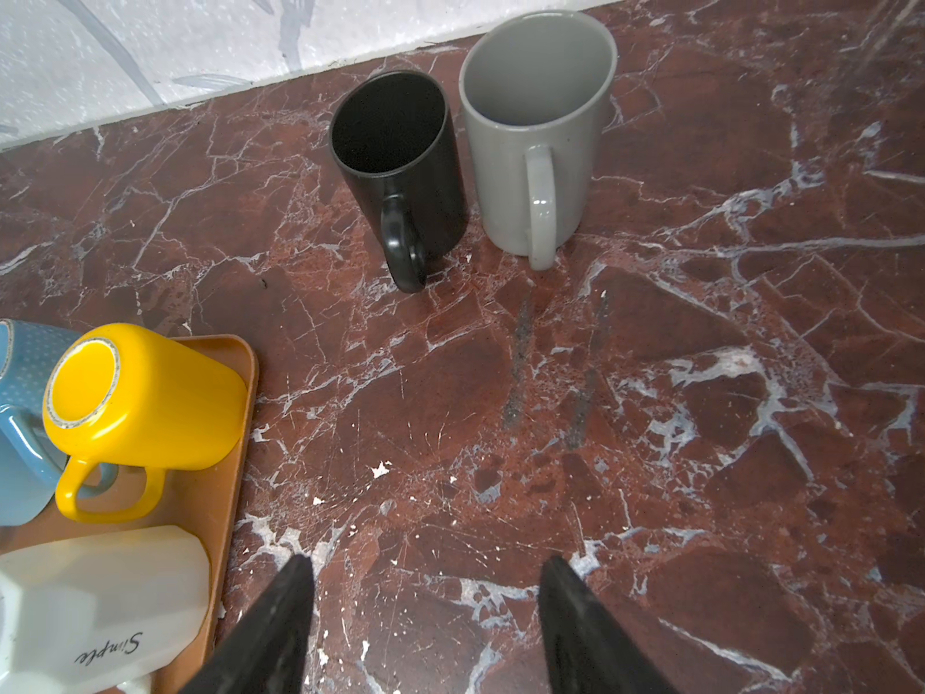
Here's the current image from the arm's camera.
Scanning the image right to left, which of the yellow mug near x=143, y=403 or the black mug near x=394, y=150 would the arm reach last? the yellow mug
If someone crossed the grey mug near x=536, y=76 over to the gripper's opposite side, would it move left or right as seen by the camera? left
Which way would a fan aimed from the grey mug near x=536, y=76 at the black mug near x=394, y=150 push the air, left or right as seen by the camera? left
